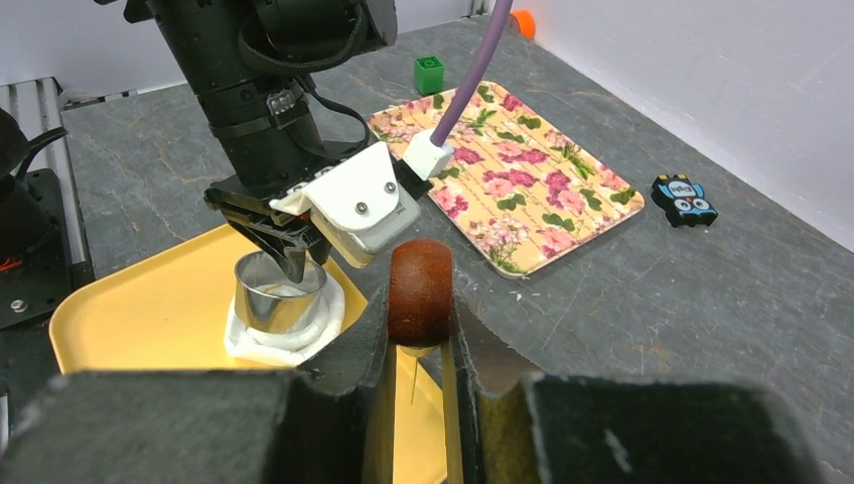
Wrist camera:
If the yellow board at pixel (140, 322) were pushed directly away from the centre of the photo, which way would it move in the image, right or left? Left
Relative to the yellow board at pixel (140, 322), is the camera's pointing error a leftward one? No
